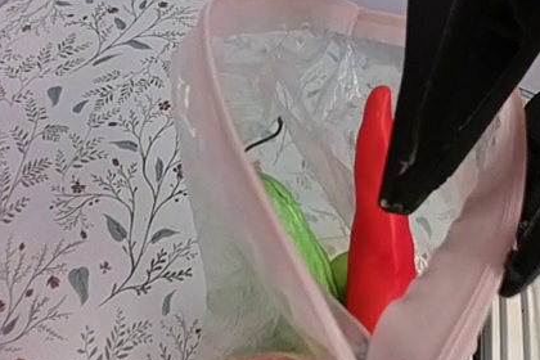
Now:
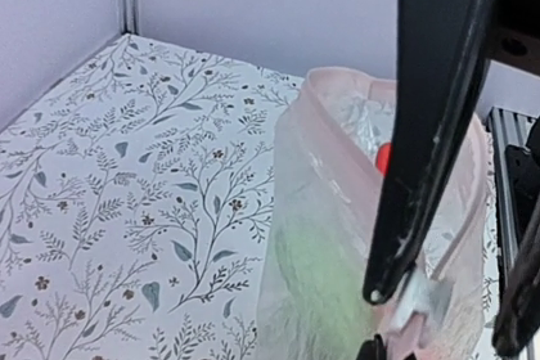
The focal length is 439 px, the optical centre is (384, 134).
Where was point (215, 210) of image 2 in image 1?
[156, 176]
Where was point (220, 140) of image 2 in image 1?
[168, 88]
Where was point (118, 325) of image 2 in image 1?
[42, 321]
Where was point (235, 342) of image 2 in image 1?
[176, 346]
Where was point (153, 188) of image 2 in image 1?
[86, 146]
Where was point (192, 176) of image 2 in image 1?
[132, 133]
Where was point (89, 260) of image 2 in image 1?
[9, 236]
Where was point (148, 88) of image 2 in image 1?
[92, 20]
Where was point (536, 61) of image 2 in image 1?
on the gripper
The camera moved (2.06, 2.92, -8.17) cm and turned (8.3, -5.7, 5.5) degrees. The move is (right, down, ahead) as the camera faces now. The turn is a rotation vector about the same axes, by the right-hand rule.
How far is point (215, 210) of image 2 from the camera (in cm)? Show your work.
Match in image 1: (156, 176)
Lens distortion: too large to triangulate
Estimated depth: about 47.3 cm
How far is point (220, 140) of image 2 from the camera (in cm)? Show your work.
Match in image 1: (168, 88)
Lens distortion: too large to triangulate
Estimated depth: about 56.5 cm
